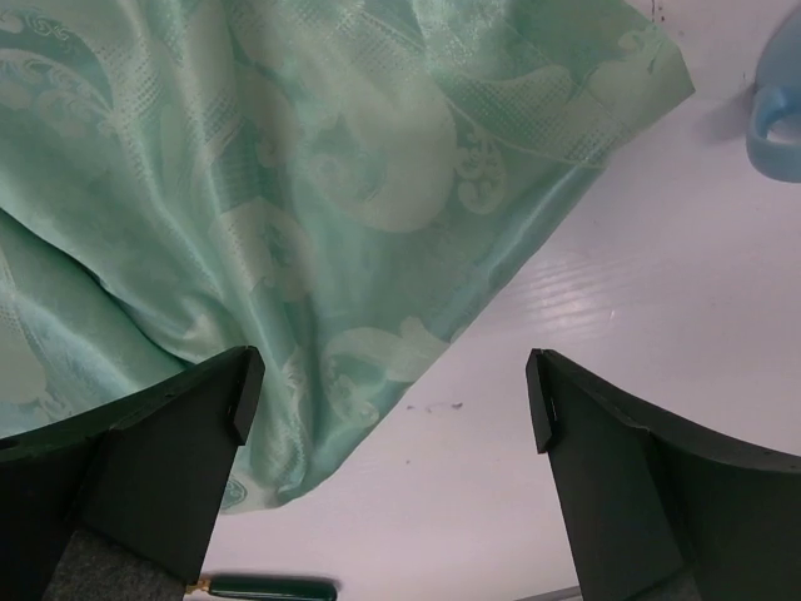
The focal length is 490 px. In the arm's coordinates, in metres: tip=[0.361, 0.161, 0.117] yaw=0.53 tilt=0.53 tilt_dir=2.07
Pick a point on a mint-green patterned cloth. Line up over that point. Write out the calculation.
Mint-green patterned cloth: at (313, 182)
Where the gripper would land: (398, 271)
Offset right in the image ≈ -0.037 m
Offset up in the image ≈ 0.043 m
Image right, in the arm's axes = (cos(yaw), sin(yaw)) = (cos(0.53), sin(0.53)) = (0.863, 0.506)
Image up, in the arm's axes = (-sin(yaw), cos(yaw)) = (-0.506, 0.863)
Move = offset right × image right + offset up × image up = -0.037 × (0.863, 0.506) + 0.043 × (-0.506, 0.863) = (-0.054, 0.018) m
Target = tip + move = (0.361, 0.161) + (-0.054, 0.018) = (0.307, 0.179) m
Length of the move = √((-0.054)² + 0.018²) = 0.057 m
Lined up before the move (within 0.02 m)? 0.057 ≥ 0.02, so no
